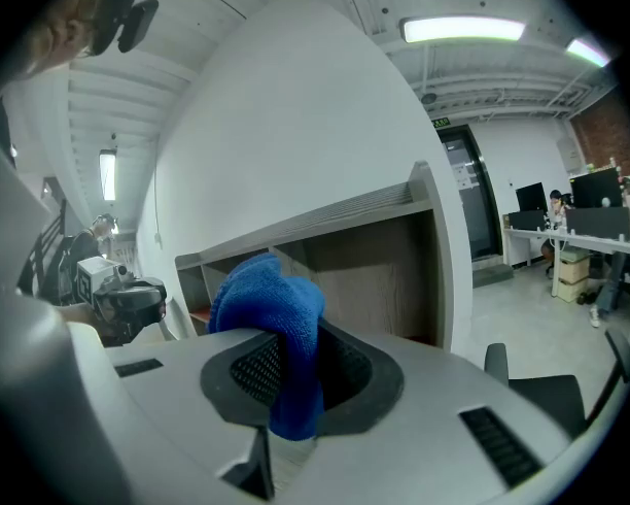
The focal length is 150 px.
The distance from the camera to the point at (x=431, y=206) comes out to 15 cm.
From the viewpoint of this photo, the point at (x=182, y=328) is 116 cm away.
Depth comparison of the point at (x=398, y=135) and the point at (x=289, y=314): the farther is the point at (x=398, y=135).
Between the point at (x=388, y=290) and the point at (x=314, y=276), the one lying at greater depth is the point at (x=314, y=276).
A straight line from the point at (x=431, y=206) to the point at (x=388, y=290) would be 21 cm long.
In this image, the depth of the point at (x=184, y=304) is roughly 95 cm.
